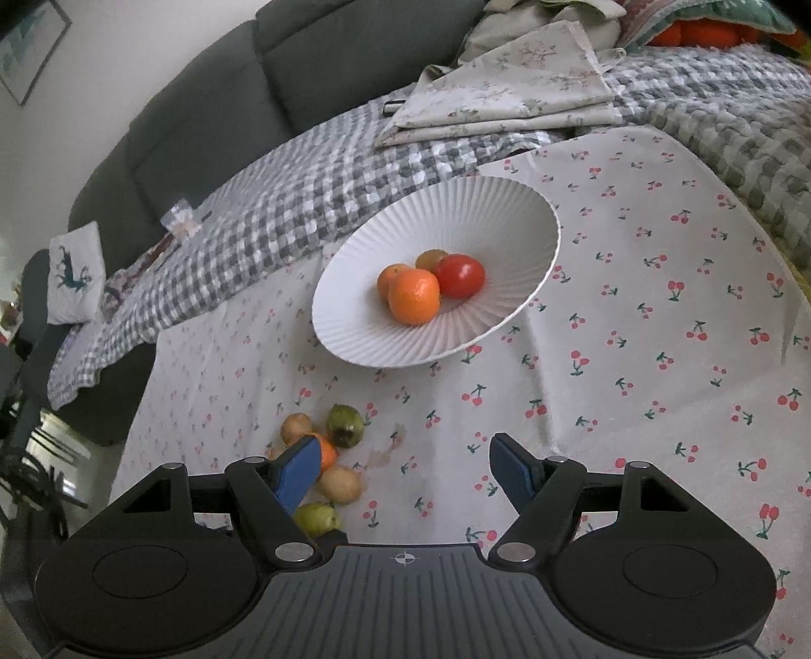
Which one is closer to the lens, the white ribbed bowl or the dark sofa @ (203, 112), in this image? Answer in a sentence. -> The white ribbed bowl is nearer.
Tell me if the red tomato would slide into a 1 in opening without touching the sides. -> No.
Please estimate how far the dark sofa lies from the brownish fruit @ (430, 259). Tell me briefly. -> roughly 39.1 in
